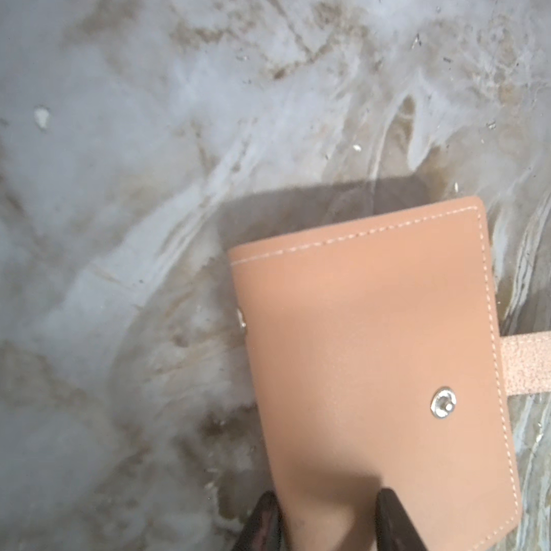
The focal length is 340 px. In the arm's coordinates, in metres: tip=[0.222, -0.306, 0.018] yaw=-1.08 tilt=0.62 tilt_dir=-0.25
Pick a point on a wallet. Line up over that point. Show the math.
Wallet: pixel (386, 367)
Spot straight below the gripper: (327, 509)
Offset right in the image: about 0.011 m
Offset up in the image: about 0.038 m
Image right, in the arm's axes = (cos(yaw), sin(yaw)) = (cos(-1.08), sin(-1.08)) = (0.471, -0.882)
Image up, in the arm's axes = (-sin(yaw), cos(yaw)) = (0.882, 0.471)
Move = offset right * image right + offset up * image up = 0.011 * (0.471, -0.882) + 0.038 * (0.882, 0.471) = (0.039, 0.008) m
Target = tip + move = (0.222, -0.306) + (0.039, 0.008) = (0.261, -0.298) m
Length of the move = sqrt(0.039^2 + 0.008^2) = 0.040 m
Already lined up (within 0.02 m)? 0.040 >= 0.02, so no
